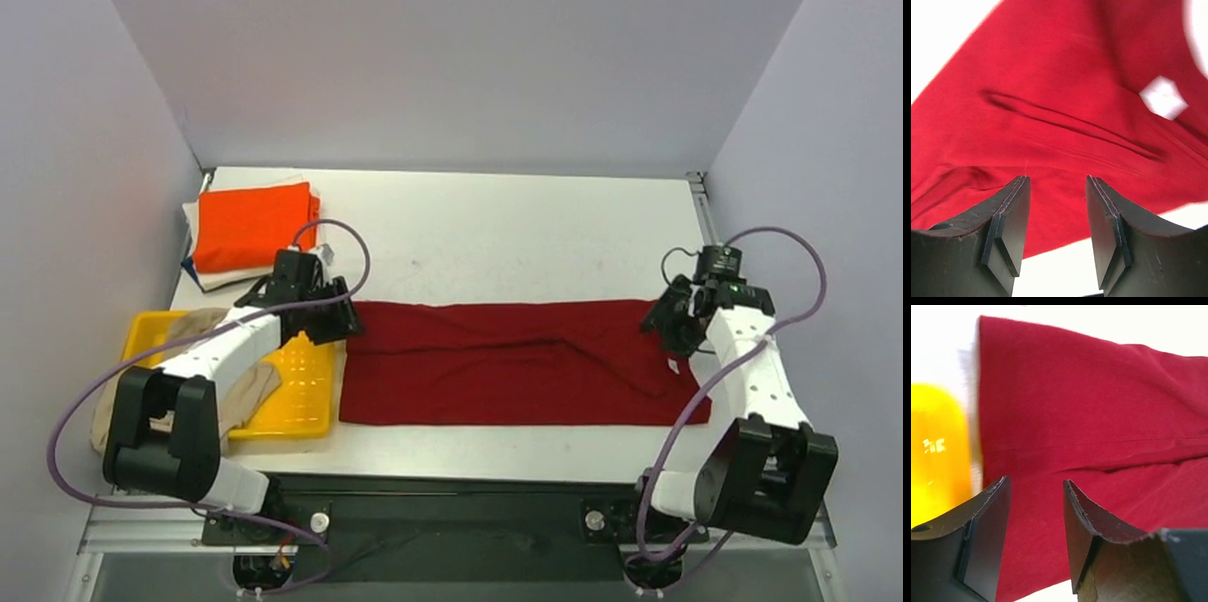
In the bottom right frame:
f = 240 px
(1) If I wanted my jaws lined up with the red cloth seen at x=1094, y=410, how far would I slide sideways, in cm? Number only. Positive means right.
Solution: 4.7
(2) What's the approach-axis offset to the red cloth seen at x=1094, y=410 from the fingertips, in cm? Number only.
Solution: 8.1
